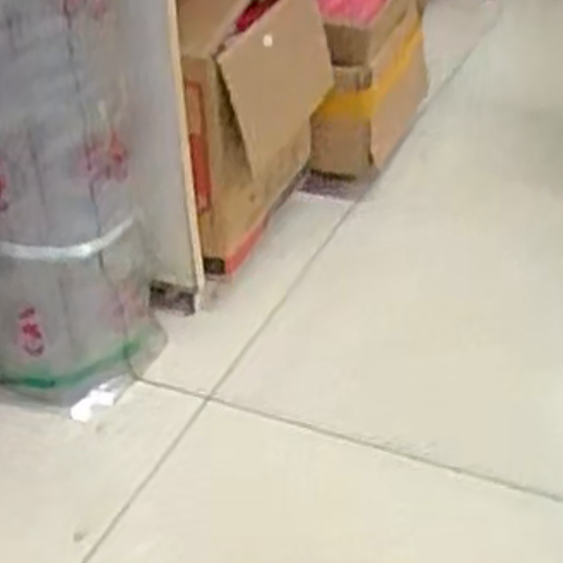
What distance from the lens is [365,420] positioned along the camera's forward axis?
1506 millimetres

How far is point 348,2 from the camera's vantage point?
1852mm

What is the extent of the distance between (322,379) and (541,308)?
36.5cm

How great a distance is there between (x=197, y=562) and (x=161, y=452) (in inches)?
6.34

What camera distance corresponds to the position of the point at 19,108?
116.8 centimetres

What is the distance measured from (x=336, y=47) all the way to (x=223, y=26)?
1.287ft

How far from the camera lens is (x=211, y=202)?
4.696 feet

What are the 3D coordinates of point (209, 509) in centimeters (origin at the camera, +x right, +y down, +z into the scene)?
(-8.3, 26.3, 120.4)

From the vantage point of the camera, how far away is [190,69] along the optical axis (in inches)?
54.74

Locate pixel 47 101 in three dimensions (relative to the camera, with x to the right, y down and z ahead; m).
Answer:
(-0.238, -0.182, 1.150)

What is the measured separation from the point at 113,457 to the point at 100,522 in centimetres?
9.9

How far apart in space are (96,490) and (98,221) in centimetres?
31.5

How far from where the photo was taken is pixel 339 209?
1799 mm

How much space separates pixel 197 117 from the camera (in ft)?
4.730

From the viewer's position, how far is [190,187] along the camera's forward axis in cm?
137.3

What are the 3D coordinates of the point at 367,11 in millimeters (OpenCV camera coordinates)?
(134, -408, 1647)

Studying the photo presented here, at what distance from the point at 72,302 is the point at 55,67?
1.070ft

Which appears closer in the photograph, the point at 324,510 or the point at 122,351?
the point at 324,510

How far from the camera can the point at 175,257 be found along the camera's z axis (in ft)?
4.794
